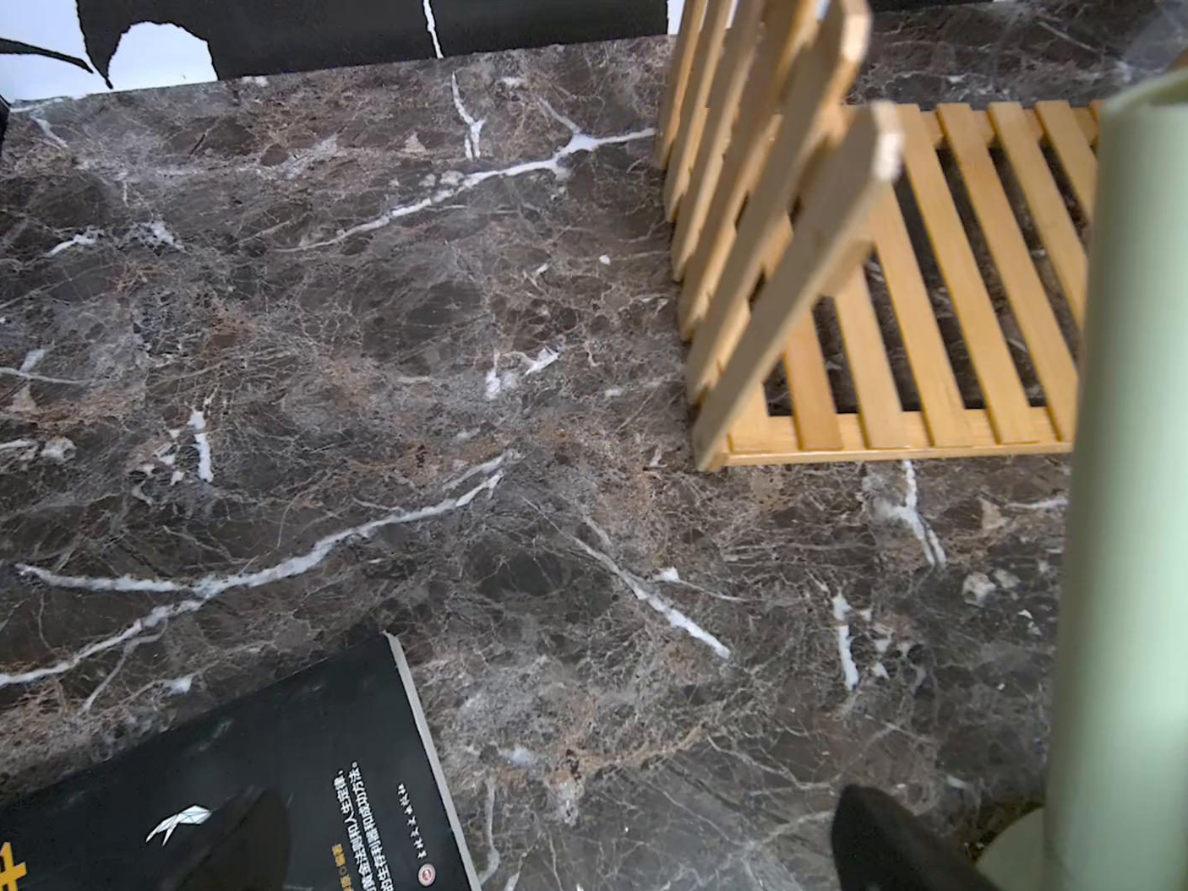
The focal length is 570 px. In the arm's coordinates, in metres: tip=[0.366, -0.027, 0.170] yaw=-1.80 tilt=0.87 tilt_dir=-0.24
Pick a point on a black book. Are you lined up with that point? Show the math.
Black book: at (182, 861)
Where the gripper would land if lowered vertically: (555, 773)
Gap right in the image ≈ -0.051 m
Gap up in the image ≈ -0.004 m
Image right, in the arm's axes = (cos(yaw), sin(yaw)) = (cos(-1.80), sin(-1.80)) = (-0.227, -0.974)
Image up, in the arm's axes = (-sin(yaw), cos(yaw)) = (0.974, -0.227)
Move = gap right × image right + gap up × image up = -0.051 × (-0.227, -0.974) + (-0.004) × (0.974, -0.227) = (0.008, 0.051) m
Goal = tip + move = (0.366, -0.027) + (0.008, 0.051) = (0.374, 0.024) m
Distance to move = √(0.008² + 0.051²) = 0.052 m
Lined up (within 0.02 m)? 0.052 ≥ 0.02, so no
